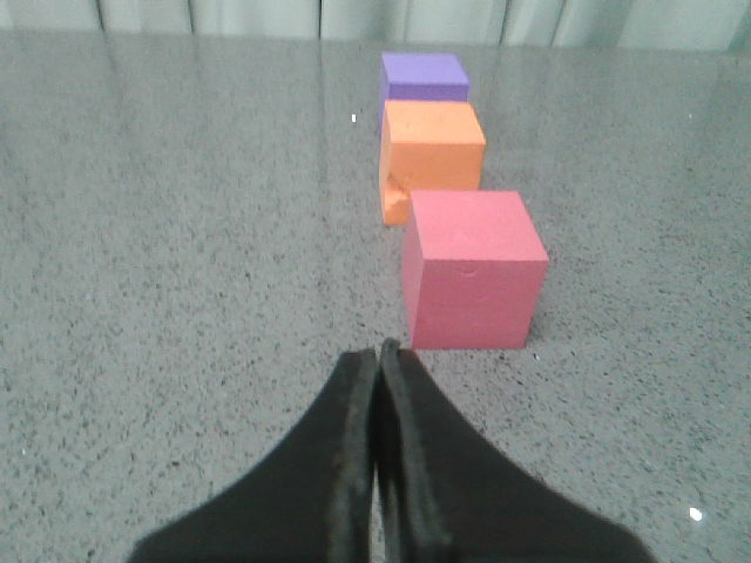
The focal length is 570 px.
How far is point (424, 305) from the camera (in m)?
0.279
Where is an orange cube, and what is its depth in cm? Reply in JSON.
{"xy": [431, 140], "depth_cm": 34.9}
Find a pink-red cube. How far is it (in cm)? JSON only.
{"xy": [475, 257], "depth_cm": 26.3}
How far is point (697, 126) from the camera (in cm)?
53.1
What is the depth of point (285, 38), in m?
0.666
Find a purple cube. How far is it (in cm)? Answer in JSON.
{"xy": [411, 75], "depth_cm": 43.5}
